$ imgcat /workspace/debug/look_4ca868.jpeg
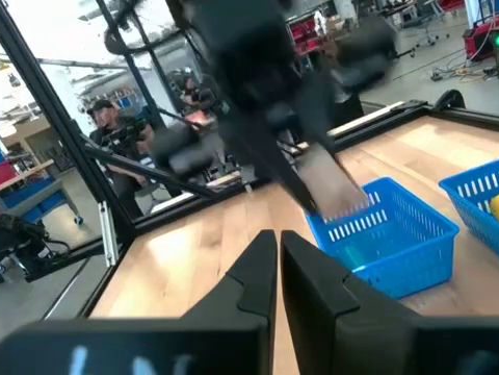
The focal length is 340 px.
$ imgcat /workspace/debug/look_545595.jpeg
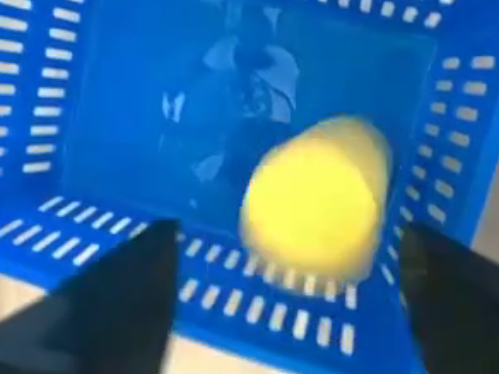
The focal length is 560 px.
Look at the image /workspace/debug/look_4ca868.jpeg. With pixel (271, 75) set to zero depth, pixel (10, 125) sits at 140.8 inches.
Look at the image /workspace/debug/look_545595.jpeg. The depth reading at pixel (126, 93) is 7.8 inches.
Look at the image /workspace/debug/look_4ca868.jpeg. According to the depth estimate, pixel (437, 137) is 24.5 inches from the camera.
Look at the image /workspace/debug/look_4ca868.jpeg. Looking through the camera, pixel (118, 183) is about 31.8 inches away.
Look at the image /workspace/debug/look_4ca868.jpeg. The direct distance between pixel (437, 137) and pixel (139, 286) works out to 23.5 inches.
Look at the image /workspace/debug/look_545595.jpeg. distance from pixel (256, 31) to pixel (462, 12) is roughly 2.6 inches
